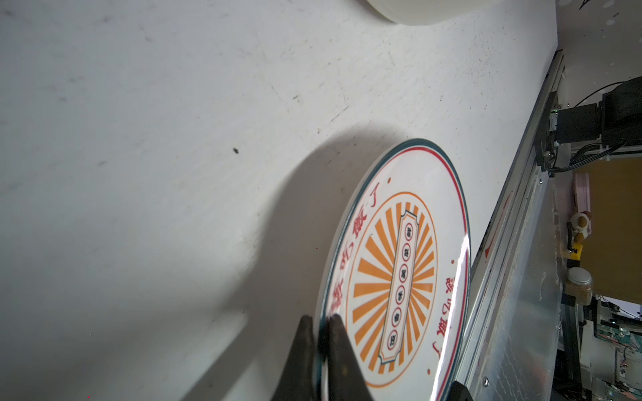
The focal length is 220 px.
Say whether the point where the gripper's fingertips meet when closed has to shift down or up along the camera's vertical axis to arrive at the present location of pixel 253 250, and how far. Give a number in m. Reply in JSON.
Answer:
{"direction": "up", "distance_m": 0.030}

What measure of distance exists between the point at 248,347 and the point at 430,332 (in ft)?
0.50

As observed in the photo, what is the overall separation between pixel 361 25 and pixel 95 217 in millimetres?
142

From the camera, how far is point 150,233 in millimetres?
70

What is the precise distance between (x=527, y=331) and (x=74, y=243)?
0.58 meters

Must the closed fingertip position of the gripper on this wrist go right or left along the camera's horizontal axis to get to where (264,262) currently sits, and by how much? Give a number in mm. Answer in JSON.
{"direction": "left", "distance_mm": 22}

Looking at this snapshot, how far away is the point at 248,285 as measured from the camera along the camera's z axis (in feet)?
0.30

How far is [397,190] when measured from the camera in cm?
14.0

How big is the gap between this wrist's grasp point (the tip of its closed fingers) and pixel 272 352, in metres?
0.03

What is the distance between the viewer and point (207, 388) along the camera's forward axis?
8.4 centimetres

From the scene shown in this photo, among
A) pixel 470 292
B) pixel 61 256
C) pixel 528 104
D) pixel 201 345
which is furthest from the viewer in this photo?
pixel 528 104

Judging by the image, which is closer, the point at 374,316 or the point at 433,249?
the point at 374,316

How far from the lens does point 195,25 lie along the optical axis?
0.08 m

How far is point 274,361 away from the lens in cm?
10.2

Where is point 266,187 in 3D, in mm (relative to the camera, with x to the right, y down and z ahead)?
(-22, -3, 93)

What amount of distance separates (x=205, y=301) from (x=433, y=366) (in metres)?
0.19

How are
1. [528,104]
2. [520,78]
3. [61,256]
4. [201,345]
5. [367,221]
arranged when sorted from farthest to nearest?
[528,104], [520,78], [367,221], [201,345], [61,256]

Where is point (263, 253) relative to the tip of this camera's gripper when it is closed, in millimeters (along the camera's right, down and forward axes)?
(-22, -28, 0)

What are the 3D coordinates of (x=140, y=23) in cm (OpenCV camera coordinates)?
(-5.4, -4.9, 6.8)

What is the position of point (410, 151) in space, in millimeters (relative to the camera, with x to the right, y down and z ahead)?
(54, -25, 135)

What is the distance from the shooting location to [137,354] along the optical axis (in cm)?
7.0

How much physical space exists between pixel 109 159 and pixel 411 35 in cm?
18.2

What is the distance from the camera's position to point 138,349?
0.07m

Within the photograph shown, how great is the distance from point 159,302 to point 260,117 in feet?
0.23

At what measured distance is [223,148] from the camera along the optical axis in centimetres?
8.3
